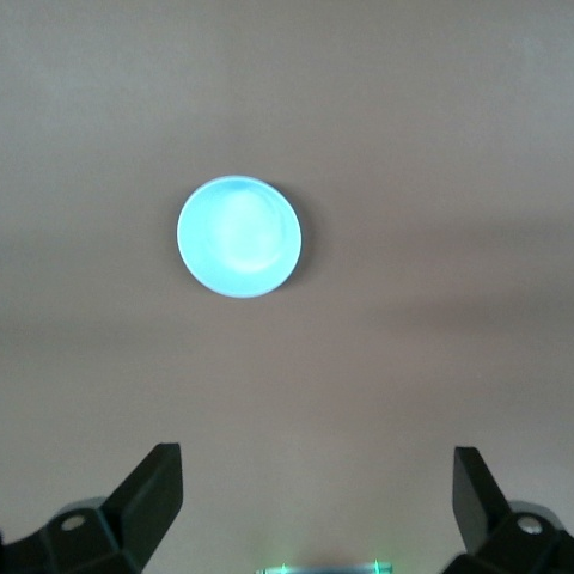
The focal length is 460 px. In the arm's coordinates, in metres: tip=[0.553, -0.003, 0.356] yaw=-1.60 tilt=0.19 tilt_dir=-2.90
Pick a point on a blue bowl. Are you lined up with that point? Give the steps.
Blue bowl: at (238, 232)
Where the gripper would land: (321, 248)
Error right in the picture ≈ -0.089 m
Error up in the picture ≈ 0.020 m
Picture right, in the arm's axes = (cos(yaw), sin(yaw)) = (cos(-1.60), sin(-1.60)) = (-0.029, -1.000)
Picture up, in the arm's axes = (-sin(yaw), cos(yaw)) = (1.000, -0.029)
Move = error right * picture right + error up * picture up = -0.089 * (-0.029, -1.000) + 0.020 * (1.000, -0.029) = (0.023, 0.088) m
Target = tip + move = (0.553, -0.003) + (0.023, 0.088) = (0.576, 0.085) m
Distance to move = sqrt(0.023^2 + 0.088^2) = 0.091 m
Lined up (within 0.02 m)? 0.091 >= 0.02, so no
